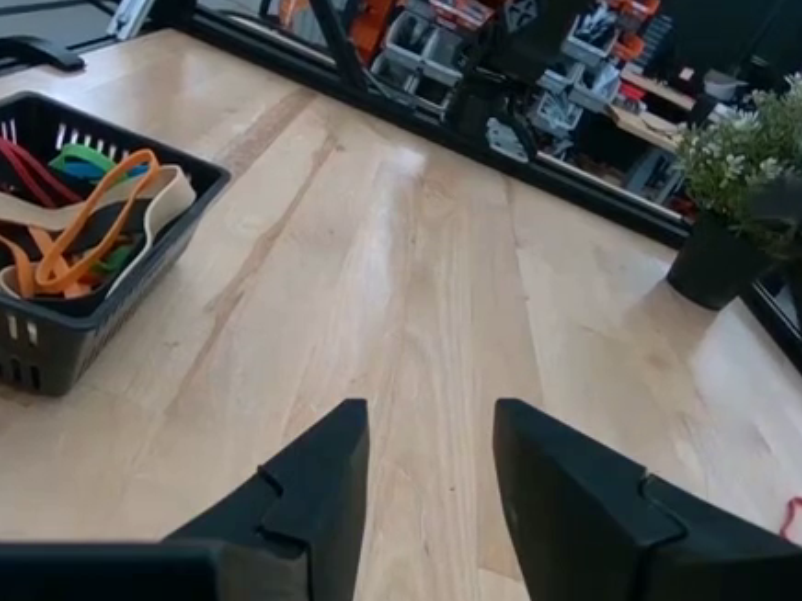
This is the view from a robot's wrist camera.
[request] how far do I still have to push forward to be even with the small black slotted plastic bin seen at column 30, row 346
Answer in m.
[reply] 0.093 m
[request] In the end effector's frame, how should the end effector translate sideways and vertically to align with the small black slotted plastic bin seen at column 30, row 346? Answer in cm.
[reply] left 12.9 cm, then down 2.5 cm
